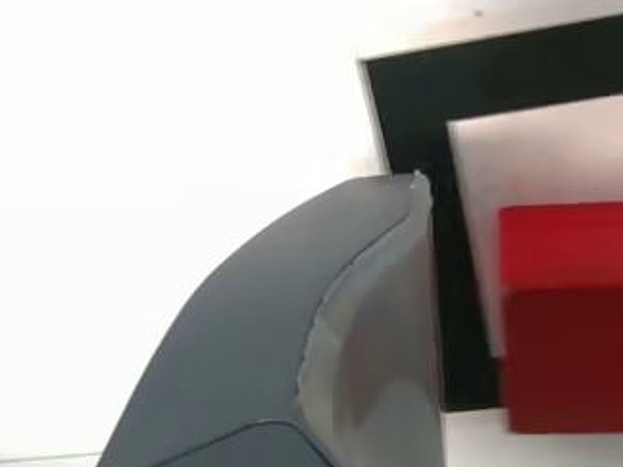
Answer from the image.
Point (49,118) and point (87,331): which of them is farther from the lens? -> point (87,331)
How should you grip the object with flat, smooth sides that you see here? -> Squarely, by two opposite sides.
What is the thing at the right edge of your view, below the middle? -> It is a red block, partly cut off by the edge of the picture.
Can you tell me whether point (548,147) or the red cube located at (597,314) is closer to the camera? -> the red cube located at (597,314)
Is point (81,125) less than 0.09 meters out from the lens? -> no
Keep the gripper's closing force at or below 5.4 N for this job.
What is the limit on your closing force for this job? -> Your closing force must not go above 5.4 N.
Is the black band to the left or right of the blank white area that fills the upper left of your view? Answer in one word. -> Right
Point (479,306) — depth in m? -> 0.199 meters
